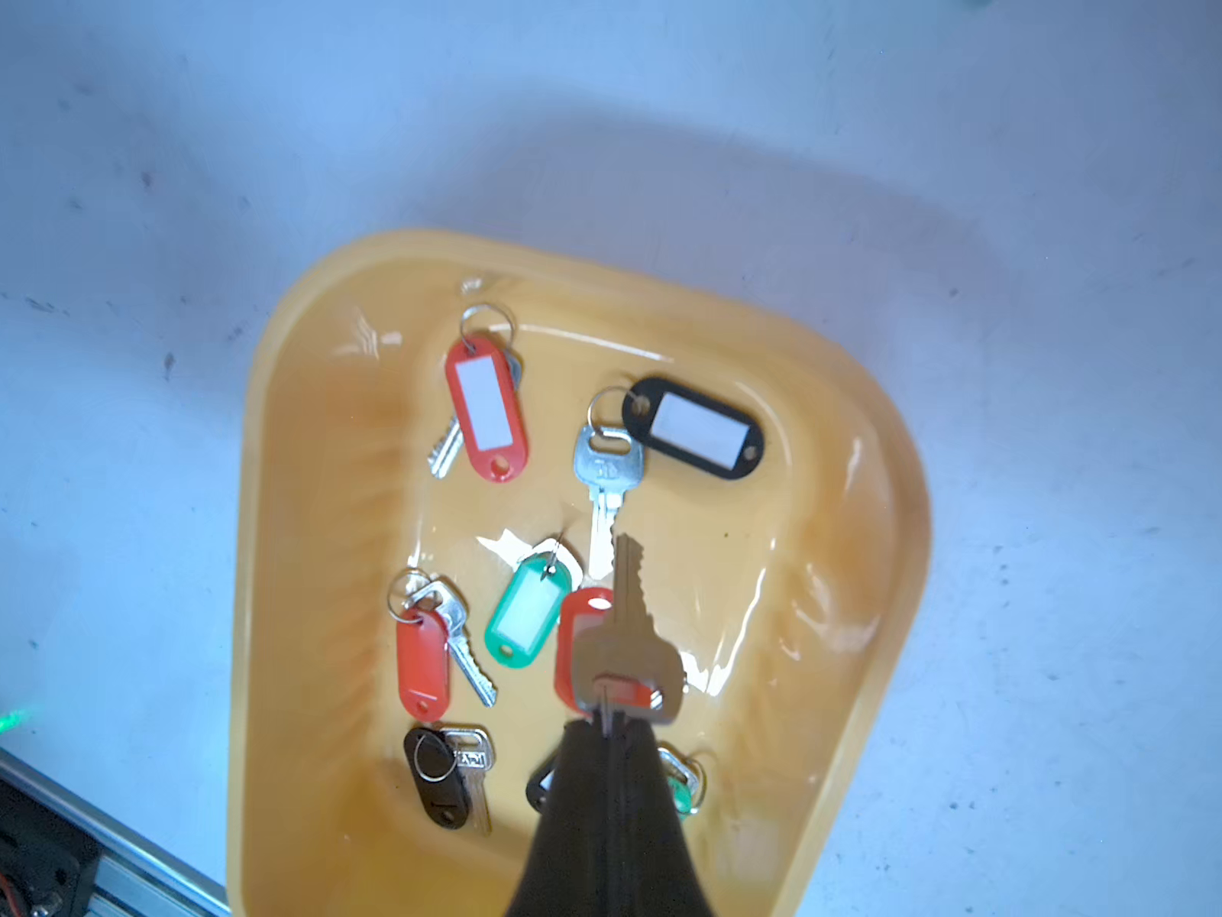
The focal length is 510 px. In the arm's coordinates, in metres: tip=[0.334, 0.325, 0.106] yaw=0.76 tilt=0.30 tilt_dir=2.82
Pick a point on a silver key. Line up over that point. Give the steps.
Silver key: pixel (630, 636)
Spot straight below the gripper: (661, 553)
Gap right in the image ≈ 0.000 m
Gap up in the image ≈ 0.016 m (measured in the arm's xy plane; from this camera angle, the point appears below the landing spot)
Image right, in the arm's axes = (cos(yaw), sin(yaw)) = (cos(0.76), sin(0.76)) = (0.725, 0.689)
Image up, in the arm's axes = (-sin(yaw), cos(yaw)) = (-0.689, 0.725)
Move = gap right * image right + gap up * image up = 0.000 * (0.725, 0.689) + 0.016 * (-0.689, 0.725) = (-0.011, 0.012) m
Target = tip + move = (0.334, 0.325) + (-0.011, 0.012) = (0.323, 0.337) m
Length of the move = sqrt((-0.011)^2 + 0.012^2) = 0.016 m
Lined up already (within 0.02 m)? 0.016 < 0.02, so yes
